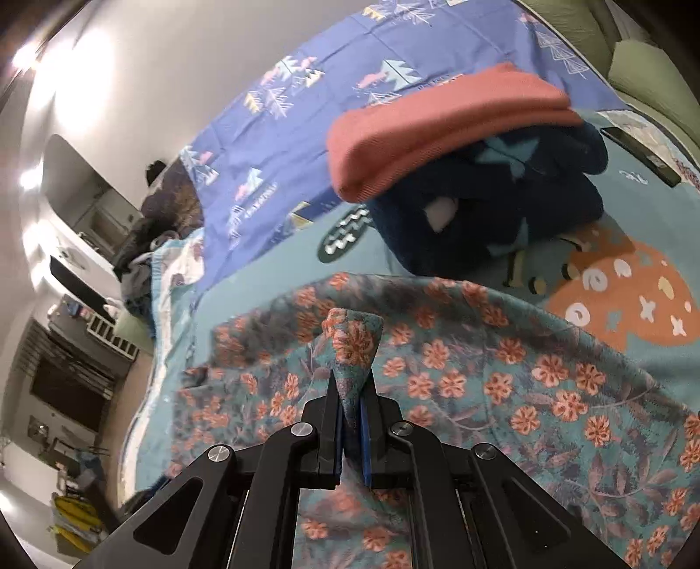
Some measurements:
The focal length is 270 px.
The vector from the blue quilt at 306,131 to point 225,124 has a length of 19.6 inches.
The 3D distance between point 349,328 and the folded pink garment at 438,127 comes to 4.9 inches.
The camera is separated from the folded pink garment at 438,127 by 4.9 inches.
The photo places point 404,383 at a depth of 6.6 inches.
